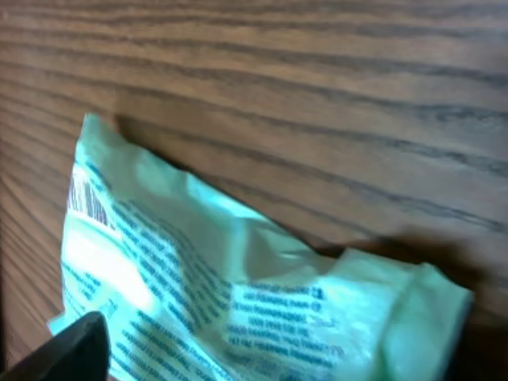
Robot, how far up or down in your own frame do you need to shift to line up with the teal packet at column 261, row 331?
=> Up 0.3 inches.
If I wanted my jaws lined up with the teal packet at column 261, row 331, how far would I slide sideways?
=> Right 0.2 inches.
